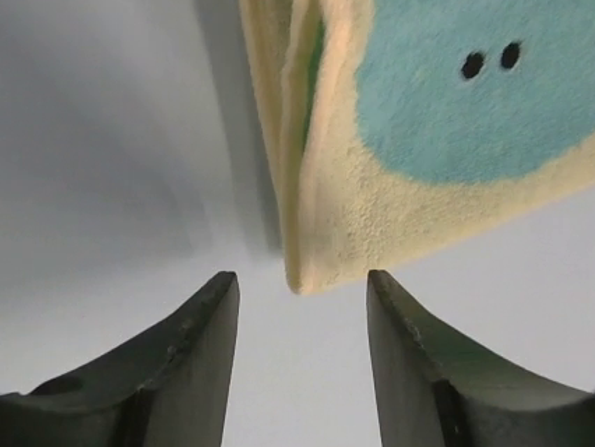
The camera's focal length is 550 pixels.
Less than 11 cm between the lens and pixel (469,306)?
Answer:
No.
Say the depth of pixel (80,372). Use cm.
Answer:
7.8 cm.
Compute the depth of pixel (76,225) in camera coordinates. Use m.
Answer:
0.140 m.
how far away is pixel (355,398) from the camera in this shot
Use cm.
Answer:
23.1 cm.
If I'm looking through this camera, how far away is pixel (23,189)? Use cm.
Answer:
12.9 cm.
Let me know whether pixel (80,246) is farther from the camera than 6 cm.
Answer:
Yes.
